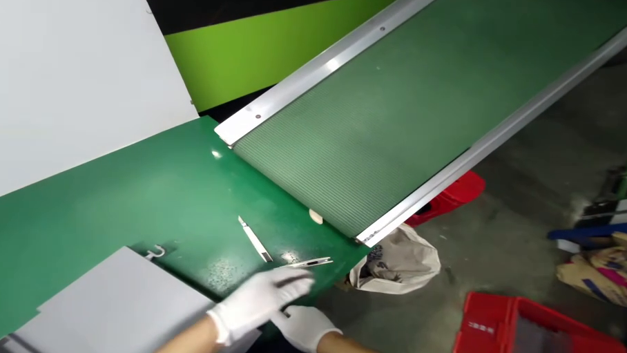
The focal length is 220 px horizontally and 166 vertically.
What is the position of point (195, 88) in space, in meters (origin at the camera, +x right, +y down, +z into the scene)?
(-0.322, -0.315, 0.631)

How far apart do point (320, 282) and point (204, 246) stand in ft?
0.983

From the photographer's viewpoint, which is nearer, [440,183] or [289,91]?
[440,183]

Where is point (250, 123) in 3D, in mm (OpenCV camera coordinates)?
(-151, -166, 543)

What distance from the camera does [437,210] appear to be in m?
1.226

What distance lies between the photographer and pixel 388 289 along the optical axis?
662 mm

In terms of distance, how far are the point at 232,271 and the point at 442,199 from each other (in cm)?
108.7

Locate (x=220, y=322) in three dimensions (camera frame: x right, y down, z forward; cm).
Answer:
(-10.7, 22.3, 22.3)

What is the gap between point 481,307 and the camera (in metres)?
1.222

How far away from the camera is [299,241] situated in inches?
21.00

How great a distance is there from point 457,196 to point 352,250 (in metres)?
0.848

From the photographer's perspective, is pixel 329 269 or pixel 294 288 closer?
pixel 294 288

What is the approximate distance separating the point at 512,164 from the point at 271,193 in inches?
91.80

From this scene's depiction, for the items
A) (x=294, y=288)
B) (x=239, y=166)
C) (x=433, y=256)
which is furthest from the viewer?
(x=433, y=256)

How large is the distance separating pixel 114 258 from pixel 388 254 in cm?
105.1

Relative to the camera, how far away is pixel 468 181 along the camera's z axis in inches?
46.39

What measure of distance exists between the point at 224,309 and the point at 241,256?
0.830ft

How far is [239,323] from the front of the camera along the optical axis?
0.728 ft

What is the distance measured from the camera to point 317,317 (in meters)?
0.357

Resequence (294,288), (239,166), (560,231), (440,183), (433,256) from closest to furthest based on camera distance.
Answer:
(294,288), (440,183), (239,166), (433,256), (560,231)

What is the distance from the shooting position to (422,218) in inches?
52.12

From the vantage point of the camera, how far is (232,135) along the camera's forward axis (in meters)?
0.529

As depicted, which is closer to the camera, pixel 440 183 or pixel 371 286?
pixel 440 183
